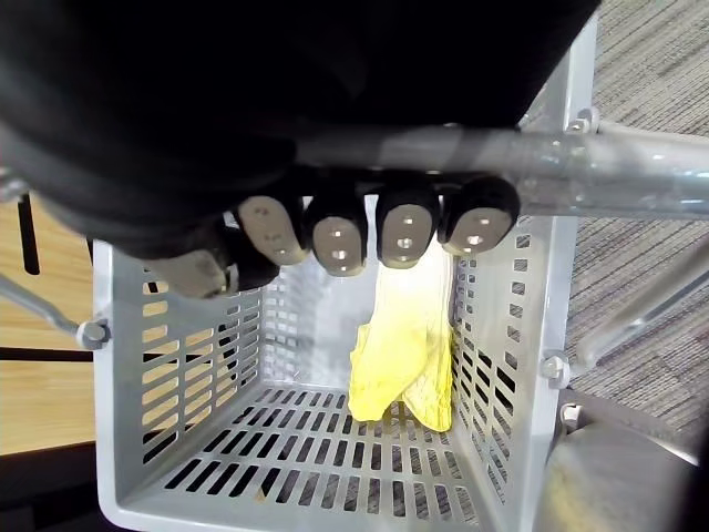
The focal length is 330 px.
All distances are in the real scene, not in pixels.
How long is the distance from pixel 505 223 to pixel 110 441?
0.784 ft

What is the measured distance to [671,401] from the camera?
20.42 inches

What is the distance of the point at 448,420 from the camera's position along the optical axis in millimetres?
286

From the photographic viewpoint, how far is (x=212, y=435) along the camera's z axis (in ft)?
0.88

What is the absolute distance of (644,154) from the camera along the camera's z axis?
7.6 centimetres

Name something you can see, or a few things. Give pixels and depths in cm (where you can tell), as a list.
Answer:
- basket (177,409): 24.3 cm
- yellow vegetable (406,356)

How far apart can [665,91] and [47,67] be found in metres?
0.77

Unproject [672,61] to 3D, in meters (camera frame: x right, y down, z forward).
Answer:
(0.512, -0.340, 0.506)

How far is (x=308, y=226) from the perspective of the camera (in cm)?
7.9

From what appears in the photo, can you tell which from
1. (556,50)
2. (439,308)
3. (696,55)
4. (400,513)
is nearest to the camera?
(556,50)

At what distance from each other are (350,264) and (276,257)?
0.02 meters

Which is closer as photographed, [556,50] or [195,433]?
[556,50]

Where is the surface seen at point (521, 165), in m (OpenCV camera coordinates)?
(0.038, -0.024, 0.072)

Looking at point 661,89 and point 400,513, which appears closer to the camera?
point 400,513

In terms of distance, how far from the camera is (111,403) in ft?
0.64

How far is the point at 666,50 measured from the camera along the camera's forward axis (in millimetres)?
509

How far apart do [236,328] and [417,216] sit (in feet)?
0.89

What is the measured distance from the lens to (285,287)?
1.143 ft
